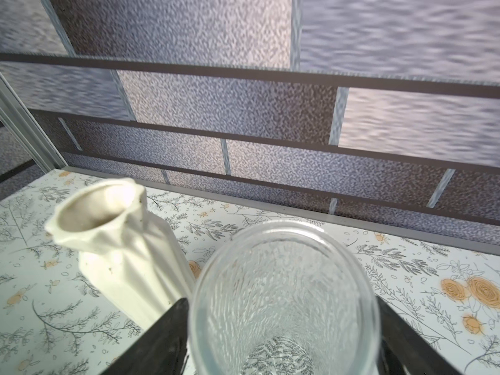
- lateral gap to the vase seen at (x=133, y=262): left by 3.9 in
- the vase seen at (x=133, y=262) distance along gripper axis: 1.7 in
